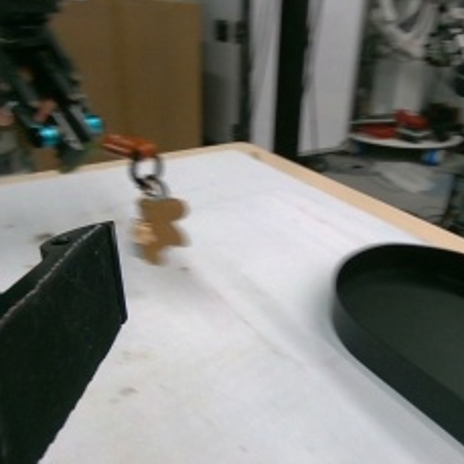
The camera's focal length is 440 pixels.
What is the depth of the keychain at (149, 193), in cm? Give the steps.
Real size ≈ 8.1 cm
Edges: (132, 138), (167, 246)
Apparent size = √((167 - 132)² + (246 - 138)²) = 114 px
Depth = focal length · real size / apparent size = 440 · 8.1 / 114 = 31.3 cm
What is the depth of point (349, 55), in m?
2.545
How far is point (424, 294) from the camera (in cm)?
38.8
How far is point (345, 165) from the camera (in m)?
2.785
